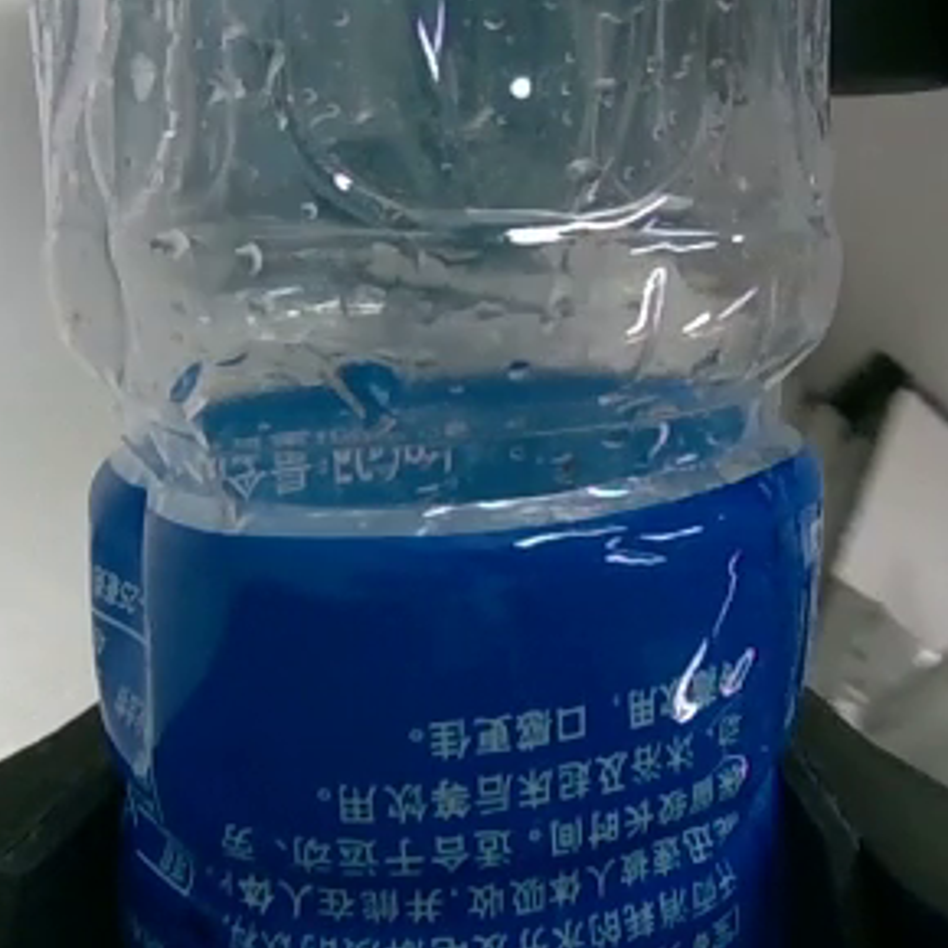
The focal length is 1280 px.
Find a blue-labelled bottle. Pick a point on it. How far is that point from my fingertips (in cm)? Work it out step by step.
Where the fingertips would meet: at (468, 668), depth ~ 14.9 cm
Blue-labelled bottle: at (433, 27), depth ~ 8.4 cm
Forward = object depth - fingertip depth = 8.4 - 14.9 = -6.5 cm
Right of the fingertips ~ 0.0 cm
Down from the fingertips ~ -4.9 cm
Distance = sqrt(forward**2 + right**2 + down**2) = sqrt((-6.5)**2 + 0.0**2 + (-4.9)**2) = 8.1 cm
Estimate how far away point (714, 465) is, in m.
0.084
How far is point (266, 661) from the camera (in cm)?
7.6
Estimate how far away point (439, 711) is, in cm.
7.5
